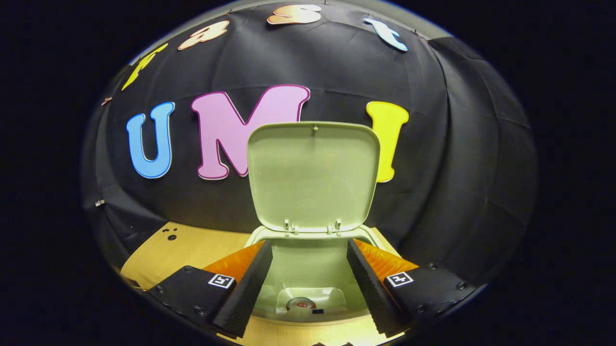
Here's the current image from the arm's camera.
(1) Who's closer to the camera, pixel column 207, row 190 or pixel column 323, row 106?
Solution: Pixel column 323, row 106
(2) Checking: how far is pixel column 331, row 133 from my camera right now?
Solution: 0.201 m
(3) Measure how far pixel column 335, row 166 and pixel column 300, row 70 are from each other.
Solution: 0.337 m
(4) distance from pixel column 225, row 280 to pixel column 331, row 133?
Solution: 0.212 m
